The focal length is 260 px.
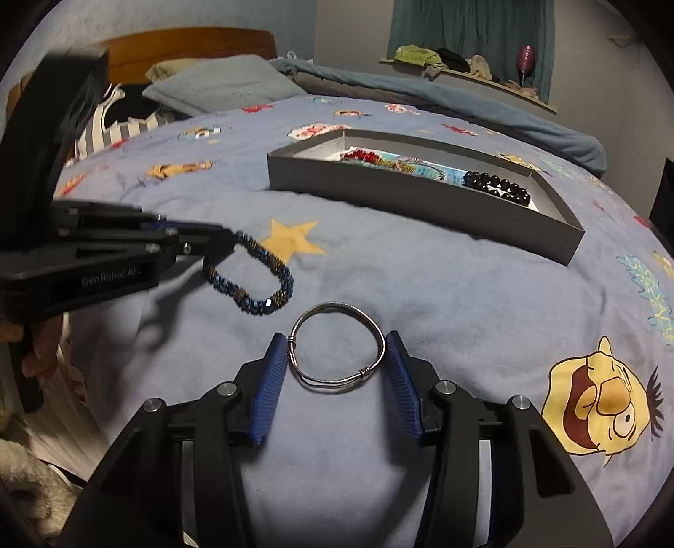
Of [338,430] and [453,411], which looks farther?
[338,430]

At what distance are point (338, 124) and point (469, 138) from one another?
358mm

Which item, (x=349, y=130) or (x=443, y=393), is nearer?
(x=443, y=393)

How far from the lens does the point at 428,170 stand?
299 mm

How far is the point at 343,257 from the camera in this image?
6.31 inches

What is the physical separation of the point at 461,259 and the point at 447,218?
47 millimetres

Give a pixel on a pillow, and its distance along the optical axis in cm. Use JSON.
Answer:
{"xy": [223, 84], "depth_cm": 71.5}

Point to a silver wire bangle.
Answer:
(337, 350)

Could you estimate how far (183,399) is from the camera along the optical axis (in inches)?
3.93

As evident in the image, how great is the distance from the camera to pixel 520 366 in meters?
0.099

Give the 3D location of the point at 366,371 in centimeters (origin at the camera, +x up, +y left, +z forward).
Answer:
(-4.3, -1.5, 11.2)

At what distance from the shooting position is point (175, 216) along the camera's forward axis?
195 millimetres

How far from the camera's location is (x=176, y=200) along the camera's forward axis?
0.674 feet

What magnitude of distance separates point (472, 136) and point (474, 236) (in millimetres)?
640

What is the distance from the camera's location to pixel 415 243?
0.547 ft

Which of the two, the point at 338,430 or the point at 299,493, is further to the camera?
the point at 338,430

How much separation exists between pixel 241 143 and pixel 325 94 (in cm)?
95.6

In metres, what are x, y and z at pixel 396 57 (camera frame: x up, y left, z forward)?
(1.869, -0.538, 1.584)

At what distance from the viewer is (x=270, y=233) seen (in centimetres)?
18.1
